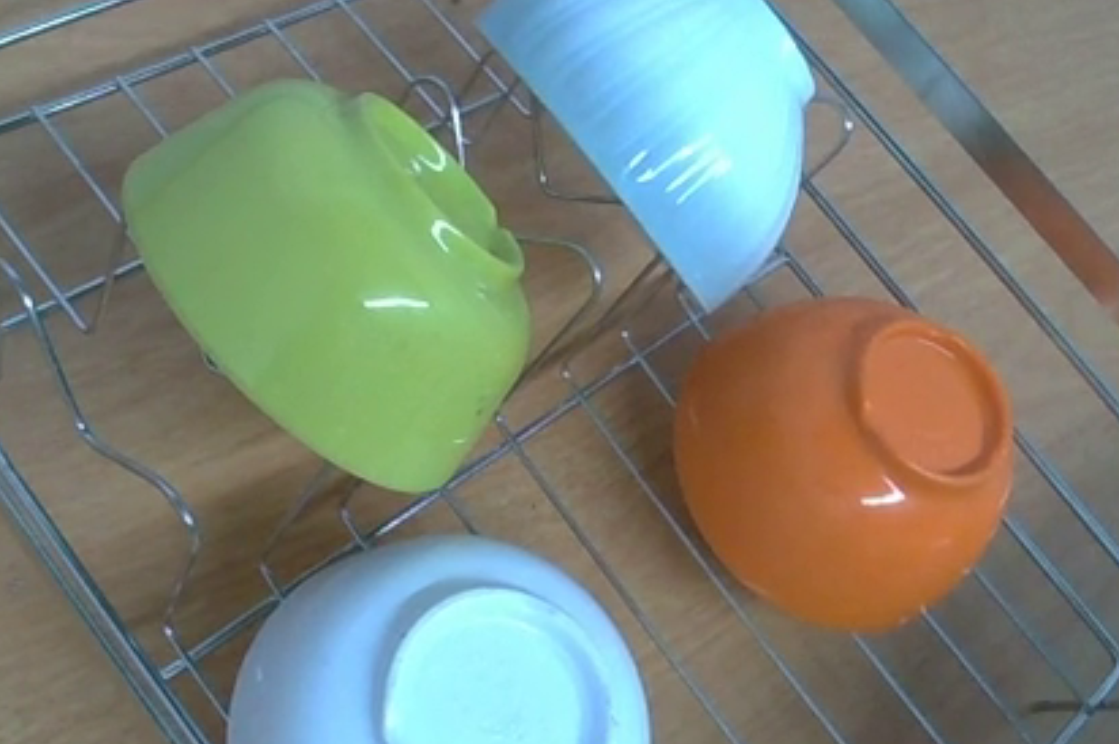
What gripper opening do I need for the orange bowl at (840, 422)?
10.4 cm
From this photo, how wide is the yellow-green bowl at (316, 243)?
9.8 cm
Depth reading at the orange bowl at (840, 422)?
31.3 cm
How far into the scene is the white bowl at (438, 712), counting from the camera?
24.1 cm
